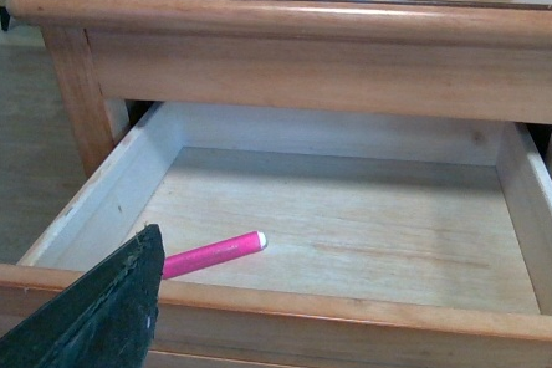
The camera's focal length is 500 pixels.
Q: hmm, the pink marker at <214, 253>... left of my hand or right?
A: Should be left.
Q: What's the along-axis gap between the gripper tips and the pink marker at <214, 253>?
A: 0.213m forward.
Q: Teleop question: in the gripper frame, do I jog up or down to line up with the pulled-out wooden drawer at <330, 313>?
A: Move down.
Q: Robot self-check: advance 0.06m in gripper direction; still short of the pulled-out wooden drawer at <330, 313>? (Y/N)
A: Y
